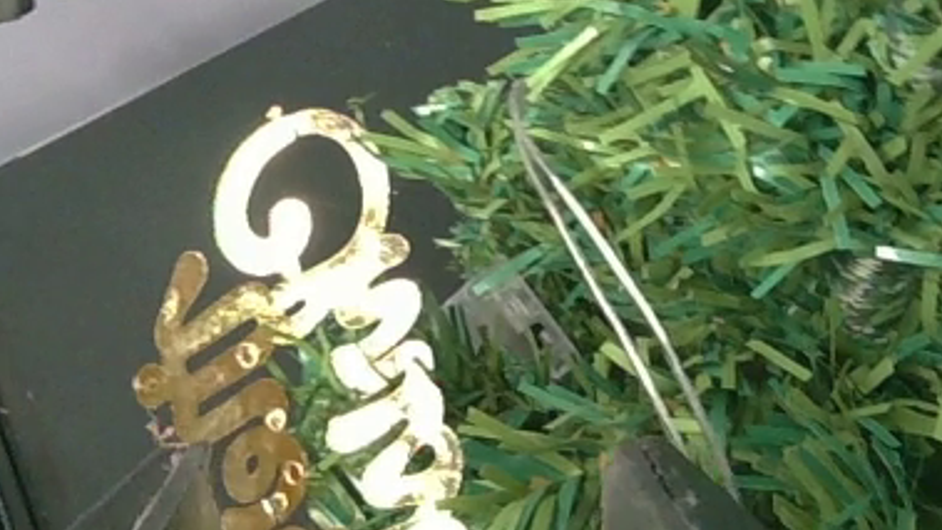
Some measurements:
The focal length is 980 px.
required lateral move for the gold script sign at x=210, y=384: left
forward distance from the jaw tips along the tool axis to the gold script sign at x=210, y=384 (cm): 8.7
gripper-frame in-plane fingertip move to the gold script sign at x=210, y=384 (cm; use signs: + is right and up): (-4.0, -5.9)
